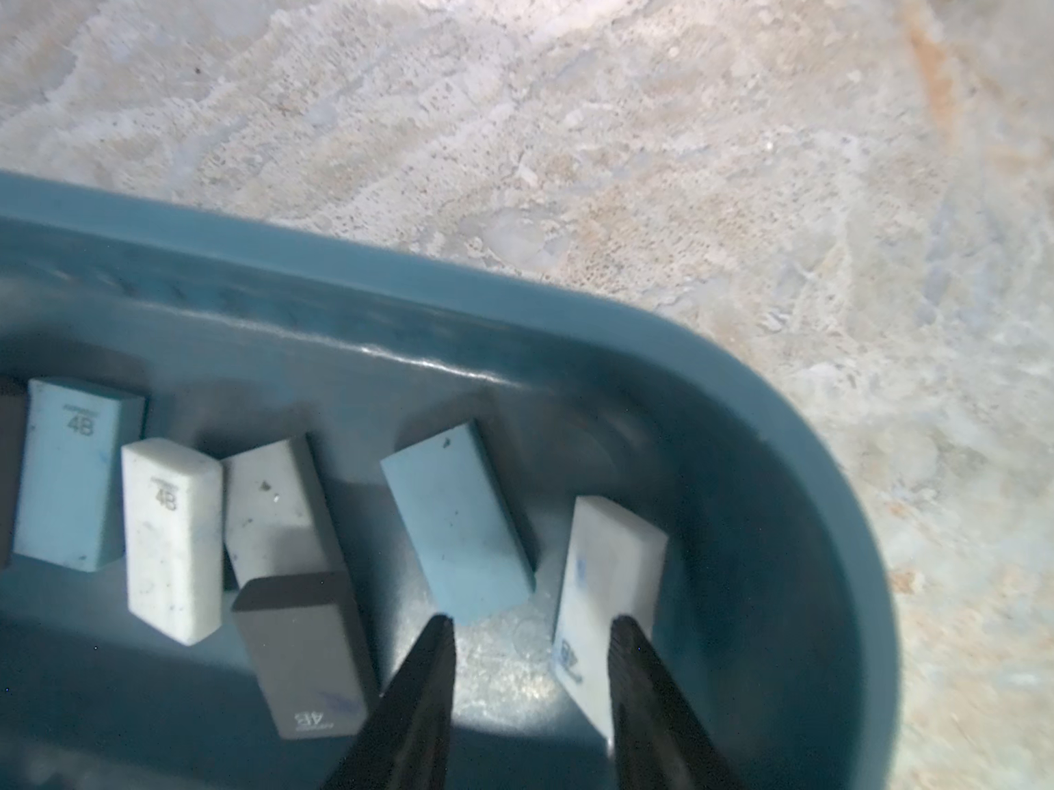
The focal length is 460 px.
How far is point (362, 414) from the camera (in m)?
0.12
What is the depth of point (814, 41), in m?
0.12
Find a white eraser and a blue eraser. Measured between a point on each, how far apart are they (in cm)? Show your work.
White eraser: at (170, 475), depth ≈ 10.7 cm
Blue eraser: at (83, 418), depth ≈ 11.7 cm
Offset across the image ≈ 3.3 cm
Depth offset = 11.7 − 10.7 = 1.0 cm
Distance = √(offset across the image² + depth offset²) = √(3.3² + 1.0²) = 3.4 cm
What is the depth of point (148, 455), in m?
0.11
